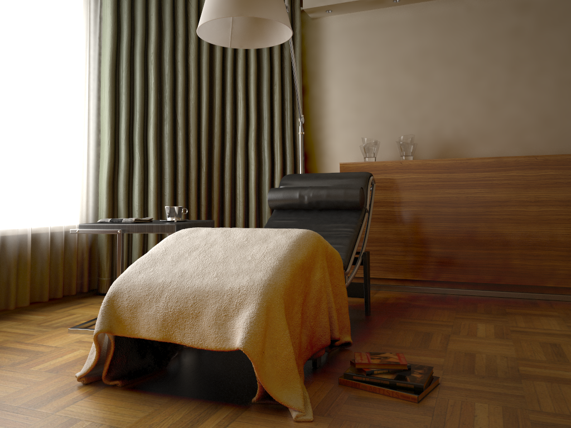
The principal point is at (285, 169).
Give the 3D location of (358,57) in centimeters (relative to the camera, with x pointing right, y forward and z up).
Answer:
(59, 401, 91)

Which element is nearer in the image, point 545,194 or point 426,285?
point 545,194

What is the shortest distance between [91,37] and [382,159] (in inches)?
90.9

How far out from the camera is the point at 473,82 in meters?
3.67

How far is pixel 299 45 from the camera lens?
3976 mm

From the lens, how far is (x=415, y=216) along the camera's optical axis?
3.35 meters

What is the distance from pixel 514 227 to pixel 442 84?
122 cm

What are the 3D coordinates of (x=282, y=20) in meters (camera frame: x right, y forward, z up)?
(-0.01, 2.20, 0.67)

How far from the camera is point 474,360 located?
190cm

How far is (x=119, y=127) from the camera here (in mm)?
3403

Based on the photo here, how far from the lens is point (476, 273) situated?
3185 mm

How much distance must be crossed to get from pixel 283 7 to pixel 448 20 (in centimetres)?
201

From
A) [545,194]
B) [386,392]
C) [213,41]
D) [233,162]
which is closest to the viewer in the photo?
[386,392]

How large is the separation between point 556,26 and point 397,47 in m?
1.12

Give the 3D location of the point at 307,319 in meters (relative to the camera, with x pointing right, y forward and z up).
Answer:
(0.08, 1.75, -0.53)

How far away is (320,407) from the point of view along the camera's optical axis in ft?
4.86

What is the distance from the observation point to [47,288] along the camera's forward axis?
2.93 m

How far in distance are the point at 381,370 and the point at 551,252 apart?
192 centimetres

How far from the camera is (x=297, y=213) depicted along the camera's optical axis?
2910 mm

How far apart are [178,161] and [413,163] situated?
165 cm

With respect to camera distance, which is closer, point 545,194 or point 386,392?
point 386,392

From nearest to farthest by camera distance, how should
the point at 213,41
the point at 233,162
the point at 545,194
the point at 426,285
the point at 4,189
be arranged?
1. the point at 213,41
2. the point at 4,189
3. the point at 545,194
4. the point at 426,285
5. the point at 233,162
